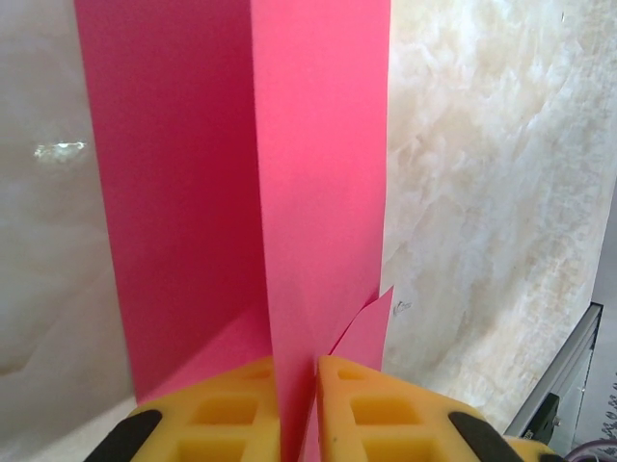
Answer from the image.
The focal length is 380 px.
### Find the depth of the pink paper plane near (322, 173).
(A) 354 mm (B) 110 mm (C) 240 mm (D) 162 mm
B

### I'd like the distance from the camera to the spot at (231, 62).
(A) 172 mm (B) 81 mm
B

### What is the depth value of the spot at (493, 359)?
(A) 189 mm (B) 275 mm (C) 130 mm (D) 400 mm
B

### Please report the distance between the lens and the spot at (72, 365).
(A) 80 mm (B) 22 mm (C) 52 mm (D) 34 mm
A

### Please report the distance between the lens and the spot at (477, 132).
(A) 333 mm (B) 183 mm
B

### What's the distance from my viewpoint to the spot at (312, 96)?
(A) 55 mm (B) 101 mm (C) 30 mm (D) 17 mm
B

